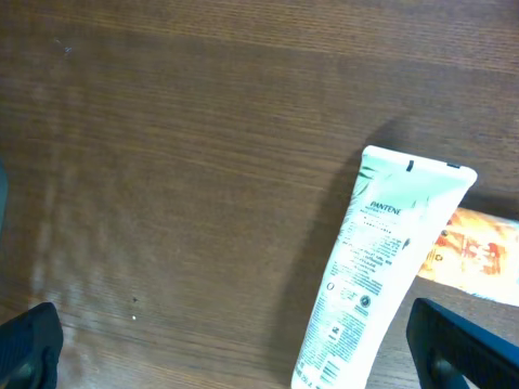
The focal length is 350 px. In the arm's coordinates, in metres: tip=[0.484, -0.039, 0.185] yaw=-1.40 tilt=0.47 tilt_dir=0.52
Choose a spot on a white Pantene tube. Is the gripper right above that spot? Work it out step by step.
White Pantene tube: at (411, 187)
Spot straight below the gripper: (276, 233)
Gap right in the image ≈ 0.091 m
Gap up in the image ≈ 0.037 m
Image right, in the arm's axes = (cos(yaw), sin(yaw)) = (cos(-1.40), sin(-1.40)) = (0.170, -0.985)
Image up, in the arm's axes = (-sin(yaw), cos(yaw)) = (0.985, 0.170)
Move = gap right × image right + gap up × image up = 0.091 × (0.170, -0.985) + 0.037 × (0.985, 0.170) = (0.052, -0.083) m
Goal = tip + move = (0.484, -0.039) + (0.052, -0.083) = (0.536, -0.122) m
Distance to move = √(0.052² + (-0.083)²) = 0.098 m
Lined up (within 0.02 m)? 0.098 ≥ 0.02, so no
